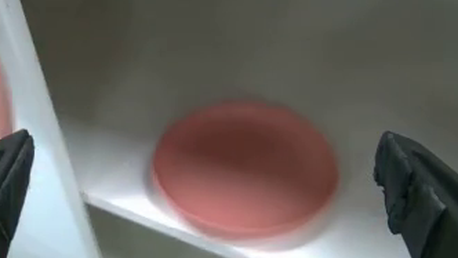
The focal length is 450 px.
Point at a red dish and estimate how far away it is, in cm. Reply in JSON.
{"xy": [244, 170], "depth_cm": 39.2}
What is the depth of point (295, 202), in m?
0.368
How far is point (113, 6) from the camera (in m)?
0.610
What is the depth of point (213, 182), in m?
0.390
